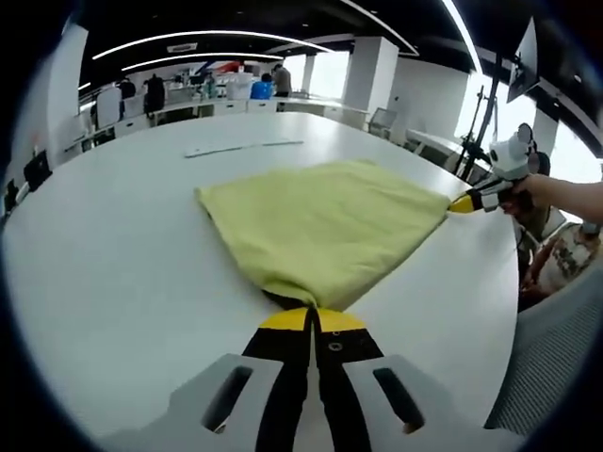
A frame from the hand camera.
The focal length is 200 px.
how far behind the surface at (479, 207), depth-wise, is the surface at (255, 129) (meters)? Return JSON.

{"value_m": 0.334}

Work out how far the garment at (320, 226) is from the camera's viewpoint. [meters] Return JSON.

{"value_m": 0.212}

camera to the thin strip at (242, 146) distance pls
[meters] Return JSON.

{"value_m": 0.419}

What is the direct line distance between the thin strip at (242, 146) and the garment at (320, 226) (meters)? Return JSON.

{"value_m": 0.324}

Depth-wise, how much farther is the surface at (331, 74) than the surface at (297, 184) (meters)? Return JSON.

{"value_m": 4.025}

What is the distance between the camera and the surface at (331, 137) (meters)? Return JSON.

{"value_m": 0.595}

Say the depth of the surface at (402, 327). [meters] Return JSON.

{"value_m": 0.131}

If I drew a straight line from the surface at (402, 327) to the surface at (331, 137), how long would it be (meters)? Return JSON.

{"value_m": 0.586}

